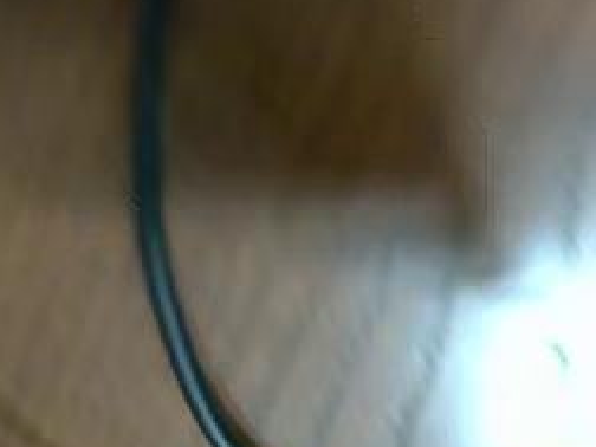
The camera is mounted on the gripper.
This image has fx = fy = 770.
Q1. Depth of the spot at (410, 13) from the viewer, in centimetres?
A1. roughly 11.3 centimetres

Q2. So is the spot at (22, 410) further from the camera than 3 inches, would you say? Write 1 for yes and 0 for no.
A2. 1

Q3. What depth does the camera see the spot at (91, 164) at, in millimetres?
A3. roughly 121 millimetres

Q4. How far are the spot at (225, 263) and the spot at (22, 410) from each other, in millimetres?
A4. roughly 49 millimetres

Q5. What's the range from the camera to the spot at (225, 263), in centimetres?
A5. roughly 12.6 centimetres

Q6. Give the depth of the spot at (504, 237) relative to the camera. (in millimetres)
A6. roughly 123 millimetres

